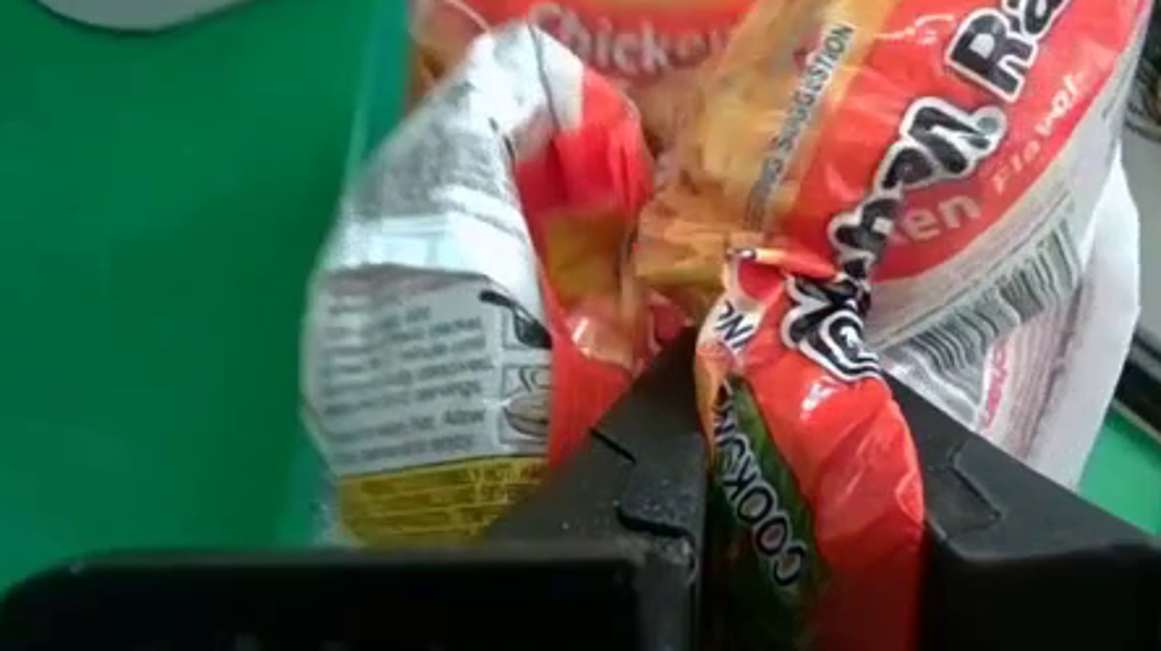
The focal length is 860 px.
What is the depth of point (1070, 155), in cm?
10.0
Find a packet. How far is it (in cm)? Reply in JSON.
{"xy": [471, 338], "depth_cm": 10.1}
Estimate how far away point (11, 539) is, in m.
0.156
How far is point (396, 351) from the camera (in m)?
0.104
